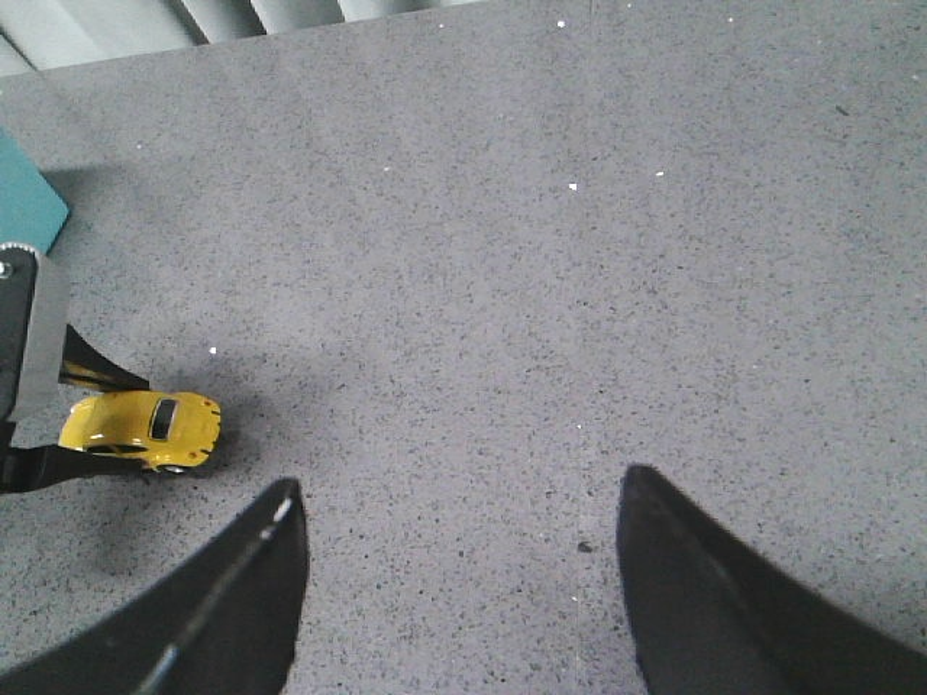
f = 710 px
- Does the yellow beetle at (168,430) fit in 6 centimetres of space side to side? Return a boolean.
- true
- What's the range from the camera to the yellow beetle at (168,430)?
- The estimated depth of the yellow beetle at (168,430) from the camera is 15.5 inches.
